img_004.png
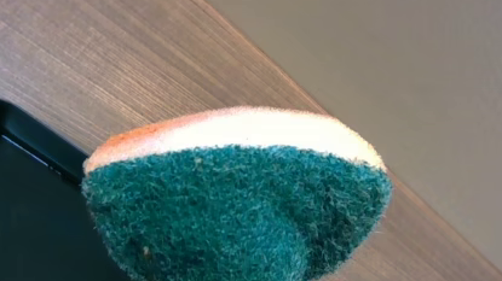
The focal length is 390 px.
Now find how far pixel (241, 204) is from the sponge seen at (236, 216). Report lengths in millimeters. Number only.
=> 2
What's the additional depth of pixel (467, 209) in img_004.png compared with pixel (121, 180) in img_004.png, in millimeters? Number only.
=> 511
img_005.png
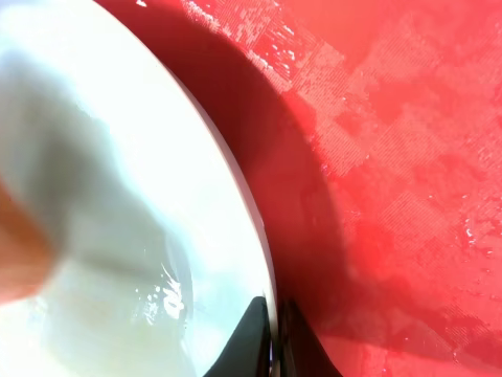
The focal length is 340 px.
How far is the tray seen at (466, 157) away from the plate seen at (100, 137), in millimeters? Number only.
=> 104
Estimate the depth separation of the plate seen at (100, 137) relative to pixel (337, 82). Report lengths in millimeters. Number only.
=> 33
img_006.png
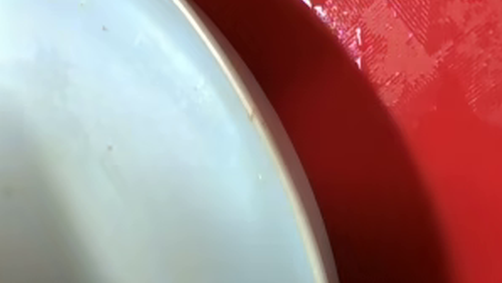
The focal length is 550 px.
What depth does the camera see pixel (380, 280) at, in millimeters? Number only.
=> 93
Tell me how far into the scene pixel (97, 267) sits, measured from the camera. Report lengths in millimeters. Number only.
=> 126
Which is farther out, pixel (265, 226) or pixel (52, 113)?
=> pixel (52, 113)
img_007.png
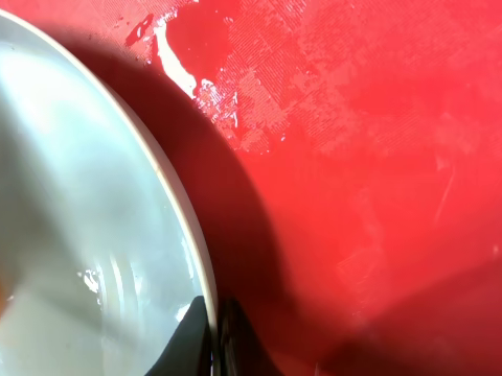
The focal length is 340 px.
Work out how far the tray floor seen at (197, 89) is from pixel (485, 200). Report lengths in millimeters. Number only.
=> 70
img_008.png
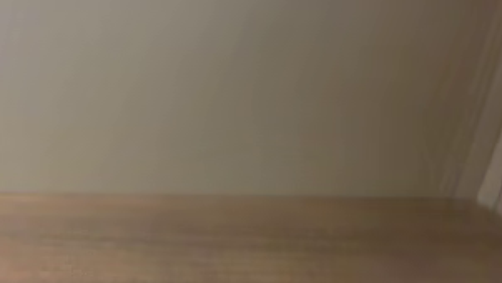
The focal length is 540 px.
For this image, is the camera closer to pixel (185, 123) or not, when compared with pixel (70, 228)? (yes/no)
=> no
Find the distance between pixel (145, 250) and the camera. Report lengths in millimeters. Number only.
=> 502
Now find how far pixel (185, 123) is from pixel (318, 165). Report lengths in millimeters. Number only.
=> 177
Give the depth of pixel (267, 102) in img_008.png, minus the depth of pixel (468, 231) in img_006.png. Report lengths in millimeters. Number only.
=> 557
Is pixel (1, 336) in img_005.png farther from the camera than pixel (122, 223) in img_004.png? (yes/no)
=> yes
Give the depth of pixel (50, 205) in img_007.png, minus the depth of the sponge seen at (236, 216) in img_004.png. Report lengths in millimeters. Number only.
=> 45
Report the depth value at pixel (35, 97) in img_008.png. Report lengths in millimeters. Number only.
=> 556
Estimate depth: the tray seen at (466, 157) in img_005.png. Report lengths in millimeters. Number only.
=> 72
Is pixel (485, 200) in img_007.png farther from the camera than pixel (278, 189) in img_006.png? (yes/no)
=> no
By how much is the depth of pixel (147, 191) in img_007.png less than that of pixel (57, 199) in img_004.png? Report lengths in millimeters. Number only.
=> 188
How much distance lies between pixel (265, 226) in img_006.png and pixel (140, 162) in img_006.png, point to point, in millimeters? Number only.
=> 30
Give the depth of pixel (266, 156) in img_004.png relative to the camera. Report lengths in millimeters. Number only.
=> 60
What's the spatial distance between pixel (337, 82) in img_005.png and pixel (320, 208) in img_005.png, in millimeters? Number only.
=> 32
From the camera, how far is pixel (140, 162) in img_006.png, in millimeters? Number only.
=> 115
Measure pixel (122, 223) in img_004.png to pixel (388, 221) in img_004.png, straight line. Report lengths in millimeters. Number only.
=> 499
